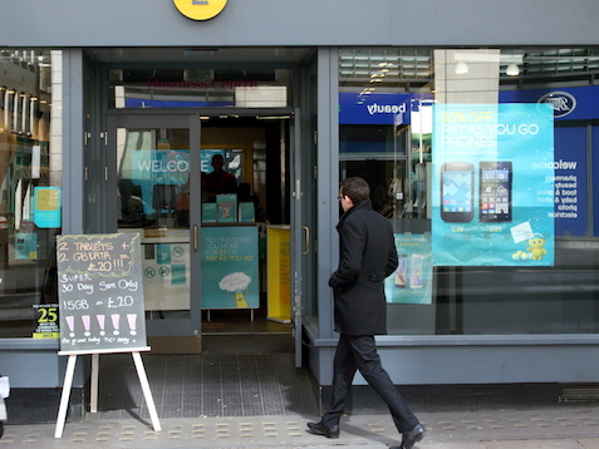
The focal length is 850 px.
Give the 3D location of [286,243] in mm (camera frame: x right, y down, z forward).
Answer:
(-160, 233, 10398)

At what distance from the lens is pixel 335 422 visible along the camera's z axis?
21.0ft

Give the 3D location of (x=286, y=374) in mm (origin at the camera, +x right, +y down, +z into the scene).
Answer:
(-125, 1387, 7998)

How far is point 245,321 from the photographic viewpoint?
33.7 ft

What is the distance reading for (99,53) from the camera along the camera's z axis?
7217mm

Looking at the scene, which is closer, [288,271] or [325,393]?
[325,393]

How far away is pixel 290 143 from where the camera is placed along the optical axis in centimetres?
857

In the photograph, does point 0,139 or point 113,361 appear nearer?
point 0,139

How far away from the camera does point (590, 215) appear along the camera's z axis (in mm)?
7405

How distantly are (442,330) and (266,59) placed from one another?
2.86 meters

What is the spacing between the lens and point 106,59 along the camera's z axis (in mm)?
7647

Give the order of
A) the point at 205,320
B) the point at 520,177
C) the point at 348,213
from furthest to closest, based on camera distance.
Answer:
the point at 205,320, the point at 520,177, the point at 348,213

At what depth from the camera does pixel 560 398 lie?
7220 millimetres

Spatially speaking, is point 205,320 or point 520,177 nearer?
point 520,177

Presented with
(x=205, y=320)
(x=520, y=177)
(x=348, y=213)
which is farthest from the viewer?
(x=205, y=320)

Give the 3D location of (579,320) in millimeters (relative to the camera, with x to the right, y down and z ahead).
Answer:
(2328, 796, 7410)

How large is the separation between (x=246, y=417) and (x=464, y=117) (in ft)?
10.1

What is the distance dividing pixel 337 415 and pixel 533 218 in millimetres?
2445

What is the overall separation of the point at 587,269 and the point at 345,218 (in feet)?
8.05

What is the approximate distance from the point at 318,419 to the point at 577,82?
3.52 meters

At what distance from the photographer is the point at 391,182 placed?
286 inches

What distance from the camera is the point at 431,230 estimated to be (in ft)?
24.1

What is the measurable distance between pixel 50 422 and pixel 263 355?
8.14 feet
